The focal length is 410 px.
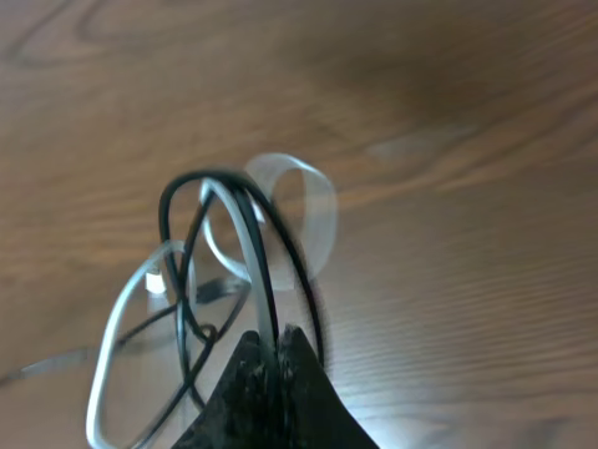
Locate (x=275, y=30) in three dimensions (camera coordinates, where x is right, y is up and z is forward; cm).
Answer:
(-2.1, 17.6, 36.5)

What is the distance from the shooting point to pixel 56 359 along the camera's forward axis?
37.3 cm

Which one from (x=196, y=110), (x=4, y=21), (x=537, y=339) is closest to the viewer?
(x=537, y=339)

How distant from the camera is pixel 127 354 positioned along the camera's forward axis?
1.189ft

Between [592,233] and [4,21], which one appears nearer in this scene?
[592,233]

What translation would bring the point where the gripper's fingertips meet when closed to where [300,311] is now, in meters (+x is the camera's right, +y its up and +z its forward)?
(0.010, -0.037, 0.241)

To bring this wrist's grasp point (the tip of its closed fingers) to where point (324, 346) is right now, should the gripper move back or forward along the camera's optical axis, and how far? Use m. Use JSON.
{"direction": "forward", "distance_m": 0.241}

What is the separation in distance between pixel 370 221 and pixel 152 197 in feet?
0.657

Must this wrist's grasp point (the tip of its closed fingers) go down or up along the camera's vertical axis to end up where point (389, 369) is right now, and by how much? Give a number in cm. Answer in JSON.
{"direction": "down", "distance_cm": 8.1}

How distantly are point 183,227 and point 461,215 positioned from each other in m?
0.236

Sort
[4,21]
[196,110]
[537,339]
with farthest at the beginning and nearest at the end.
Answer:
1. [4,21]
2. [196,110]
3. [537,339]

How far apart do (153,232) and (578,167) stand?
0.351 m

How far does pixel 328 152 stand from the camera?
0.349m

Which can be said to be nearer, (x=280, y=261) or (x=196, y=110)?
(x=280, y=261)

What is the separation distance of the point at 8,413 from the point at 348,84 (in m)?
0.455

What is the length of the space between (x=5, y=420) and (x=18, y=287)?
5.23 inches

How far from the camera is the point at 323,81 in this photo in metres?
0.355

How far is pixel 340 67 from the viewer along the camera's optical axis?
1.160ft

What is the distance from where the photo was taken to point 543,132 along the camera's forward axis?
1.068ft

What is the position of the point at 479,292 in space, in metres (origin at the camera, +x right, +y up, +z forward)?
(0.137, -0.052, 0.323)

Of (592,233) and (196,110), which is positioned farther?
(196,110)

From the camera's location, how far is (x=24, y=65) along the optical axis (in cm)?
40.6

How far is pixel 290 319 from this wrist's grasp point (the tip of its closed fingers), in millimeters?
245

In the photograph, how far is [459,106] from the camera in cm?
33.6

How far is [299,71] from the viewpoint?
1.177ft

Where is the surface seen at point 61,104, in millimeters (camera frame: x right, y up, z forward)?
(-245, 124, 395)
